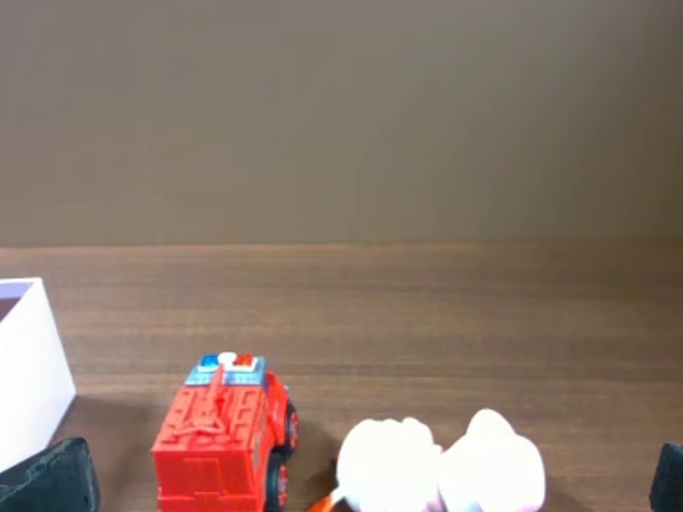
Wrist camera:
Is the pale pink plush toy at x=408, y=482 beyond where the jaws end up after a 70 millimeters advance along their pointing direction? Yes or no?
Yes.

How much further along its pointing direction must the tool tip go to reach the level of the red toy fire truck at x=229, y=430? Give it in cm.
14.5 centimeters.

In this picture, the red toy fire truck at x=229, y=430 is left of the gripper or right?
Left.

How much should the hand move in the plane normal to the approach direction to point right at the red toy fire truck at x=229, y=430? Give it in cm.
7.8 centimeters to the left and 12.0 centimeters down.

